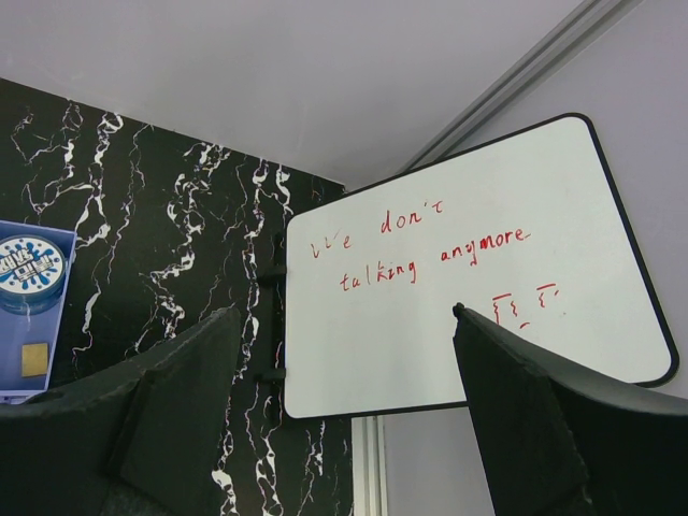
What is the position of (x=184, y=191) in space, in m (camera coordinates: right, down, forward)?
(-0.235, -0.101, 0.601)

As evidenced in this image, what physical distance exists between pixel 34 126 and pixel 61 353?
11.64 inches

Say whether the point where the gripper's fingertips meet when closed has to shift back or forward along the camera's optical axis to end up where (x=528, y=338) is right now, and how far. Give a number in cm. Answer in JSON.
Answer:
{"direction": "forward", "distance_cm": 26.0}

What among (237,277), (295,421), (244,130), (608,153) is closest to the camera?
(608,153)

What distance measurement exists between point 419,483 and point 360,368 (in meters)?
0.212

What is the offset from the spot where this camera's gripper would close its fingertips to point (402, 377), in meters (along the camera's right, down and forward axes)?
(0.061, 0.107, 0.313)

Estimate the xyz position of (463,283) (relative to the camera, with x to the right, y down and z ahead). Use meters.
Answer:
(0.127, 0.023, 0.464)

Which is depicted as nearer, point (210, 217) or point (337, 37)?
point (337, 37)

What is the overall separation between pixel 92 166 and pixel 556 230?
57.0 cm

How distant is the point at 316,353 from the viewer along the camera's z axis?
1.750 feet

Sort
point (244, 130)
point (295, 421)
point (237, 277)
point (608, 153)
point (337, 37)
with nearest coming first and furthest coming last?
point (608, 153) < point (337, 37) < point (295, 421) < point (237, 277) < point (244, 130)

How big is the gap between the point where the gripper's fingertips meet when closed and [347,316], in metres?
0.382

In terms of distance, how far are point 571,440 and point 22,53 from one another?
669mm

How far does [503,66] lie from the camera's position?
0.524 m

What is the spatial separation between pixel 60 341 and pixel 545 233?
535 mm

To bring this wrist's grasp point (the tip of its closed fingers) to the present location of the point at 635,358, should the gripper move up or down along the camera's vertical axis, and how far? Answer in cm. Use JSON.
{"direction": "down", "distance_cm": 6.3}

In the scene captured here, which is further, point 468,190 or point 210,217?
point 210,217

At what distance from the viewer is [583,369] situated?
9.1cm

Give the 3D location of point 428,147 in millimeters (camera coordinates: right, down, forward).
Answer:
(127, -182, 666)

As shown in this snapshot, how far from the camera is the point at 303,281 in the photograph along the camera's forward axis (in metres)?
0.585

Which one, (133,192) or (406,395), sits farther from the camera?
(133,192)

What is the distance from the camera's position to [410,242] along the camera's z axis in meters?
0.518

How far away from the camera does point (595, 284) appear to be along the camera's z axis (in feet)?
1.288

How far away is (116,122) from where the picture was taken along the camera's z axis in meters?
0.589

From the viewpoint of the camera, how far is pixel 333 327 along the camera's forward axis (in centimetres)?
53.3

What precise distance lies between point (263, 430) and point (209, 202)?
1.070 ft

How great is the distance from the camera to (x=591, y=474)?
6.5cm
